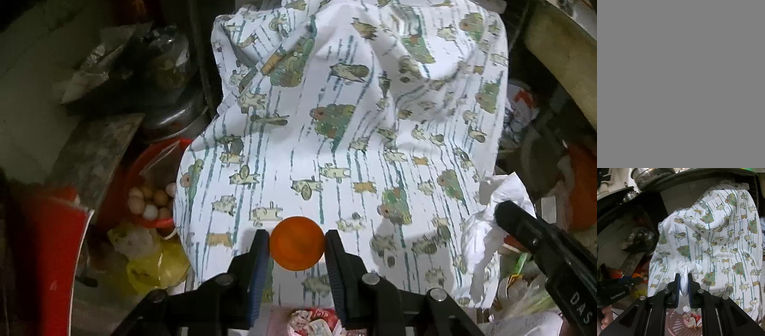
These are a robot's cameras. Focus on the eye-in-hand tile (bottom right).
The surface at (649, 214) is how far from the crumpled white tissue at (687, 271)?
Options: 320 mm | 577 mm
577 mm
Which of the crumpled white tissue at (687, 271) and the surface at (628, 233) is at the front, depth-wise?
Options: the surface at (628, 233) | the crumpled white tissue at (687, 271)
the crumpled white tissue at (687, 271)
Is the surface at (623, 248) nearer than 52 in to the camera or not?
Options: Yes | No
Yes
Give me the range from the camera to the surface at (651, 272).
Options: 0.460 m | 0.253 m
0.460 m
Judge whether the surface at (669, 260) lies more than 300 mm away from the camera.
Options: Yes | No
Yes
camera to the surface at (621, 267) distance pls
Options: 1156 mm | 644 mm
644 mm
